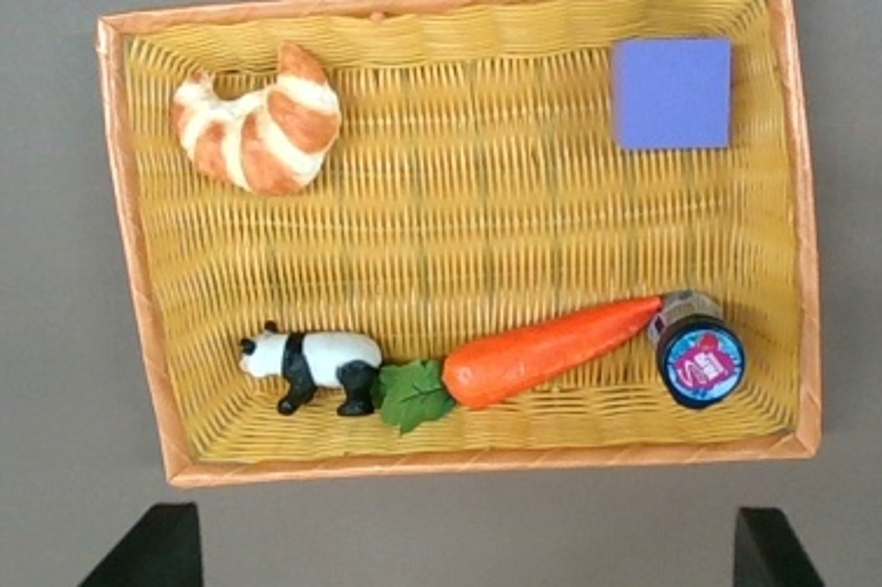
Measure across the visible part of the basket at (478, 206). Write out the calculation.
Actual span ≈ 40.1 cm
Edges: (127, 256), (813, 208)
Apparent span = √((813 - 127)² + (256 - 208)²) = 688 px
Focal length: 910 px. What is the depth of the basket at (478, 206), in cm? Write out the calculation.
Distance = focal length · actual span / apparent span = 910 · 40.1 / 688 = 53.0 cm
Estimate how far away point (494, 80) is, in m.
0.57
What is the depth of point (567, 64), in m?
0.57
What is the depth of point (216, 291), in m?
0.59
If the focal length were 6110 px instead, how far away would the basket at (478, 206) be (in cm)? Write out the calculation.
Distance = focal length · actual span / apparent span = 6110 · 40.1 / 688 = 356.1 cm
